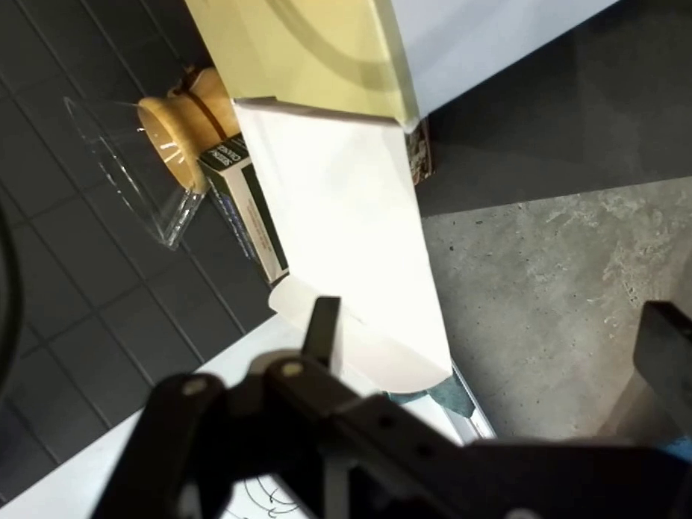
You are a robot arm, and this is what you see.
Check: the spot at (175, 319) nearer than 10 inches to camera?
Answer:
No.
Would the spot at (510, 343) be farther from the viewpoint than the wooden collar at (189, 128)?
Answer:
Yes.
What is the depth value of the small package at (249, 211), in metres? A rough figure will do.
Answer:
Approximately 0.37 metres.
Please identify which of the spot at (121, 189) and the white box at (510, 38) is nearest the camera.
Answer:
The white box at (510, 38).
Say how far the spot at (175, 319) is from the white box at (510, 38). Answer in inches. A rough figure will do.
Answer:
Approximately 17 inches.
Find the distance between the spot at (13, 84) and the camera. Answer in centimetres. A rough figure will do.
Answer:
Approximately 50 centimetres.
